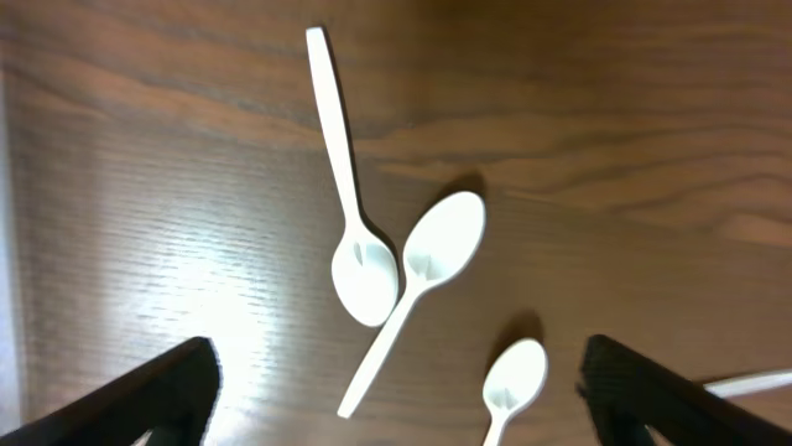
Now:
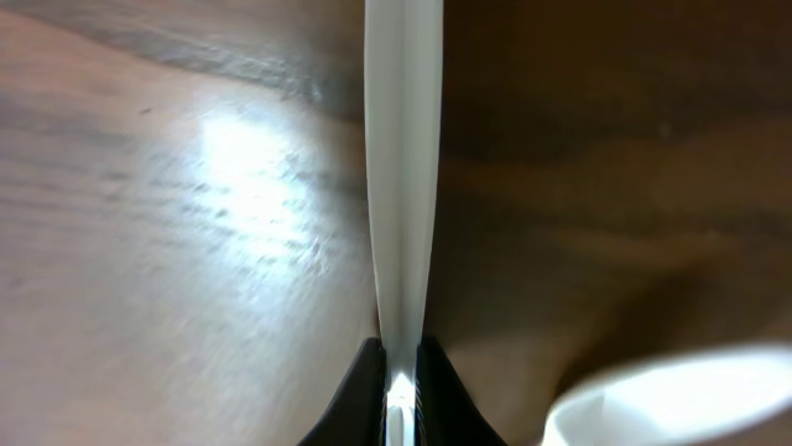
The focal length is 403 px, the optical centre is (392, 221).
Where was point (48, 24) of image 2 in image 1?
[216, 102]
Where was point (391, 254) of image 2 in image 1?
[327, 182]
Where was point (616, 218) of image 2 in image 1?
[407, 160]
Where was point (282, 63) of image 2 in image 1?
[289, 111]
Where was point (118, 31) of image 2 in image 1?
[238, 103]
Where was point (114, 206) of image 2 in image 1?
[220, 167]
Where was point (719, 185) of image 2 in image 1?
[436, 145]
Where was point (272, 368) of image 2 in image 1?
[276, 255]
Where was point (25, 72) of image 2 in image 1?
[203, 117]
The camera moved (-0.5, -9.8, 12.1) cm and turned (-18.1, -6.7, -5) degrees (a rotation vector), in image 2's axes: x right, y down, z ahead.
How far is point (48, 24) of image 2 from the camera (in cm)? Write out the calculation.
Same point in image 1: (216, 102)
Lens distortion: small
Corrected for the turn = (216, 102) rotated by (18.1, 6.7, 5) degrees = (264, -62)
Shift in x = 264 − 48 = 216 px
Pixels from centre = 264 − 392 = -128 px
Depth = (focal length × move right − pixels from centre × move ahead) ÷ shift = (403 × (-0.5) − (-128) × 12.1) ÷ 216 = (-201.5 − (-1548.8)) ÷ 216 = 1347.3 ÷ 216 = 6.2 cm
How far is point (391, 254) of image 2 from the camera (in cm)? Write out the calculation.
Same point in image 1: (327, 182)
Lens distortion: small
Corrected for the turn = (327, 182) rotated by (18.1, 6.7, 5) degrees = (381, 42)
Shift in y = 42 − 254 = -212 px
Pixels from centre = 42 − 221 = -179 px
Depth = (focal length × move down − pixels from centre × move ahead) ÷ shift = (403 × (-9.8) − (-179) × 12.1) ÷ (-212) = (-3949.4 − (-2165.9)) ÷ (-212) = -1783.5 ÷ (-212) = 8.4 cm
